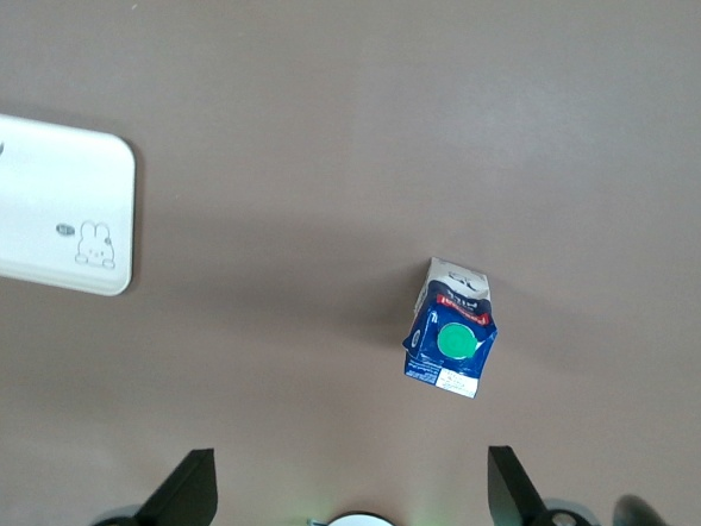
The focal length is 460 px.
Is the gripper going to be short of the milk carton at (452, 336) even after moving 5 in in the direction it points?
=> yes
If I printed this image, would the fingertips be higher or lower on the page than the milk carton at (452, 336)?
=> lower
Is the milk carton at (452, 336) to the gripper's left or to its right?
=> right
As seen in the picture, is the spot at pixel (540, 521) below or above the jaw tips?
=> below
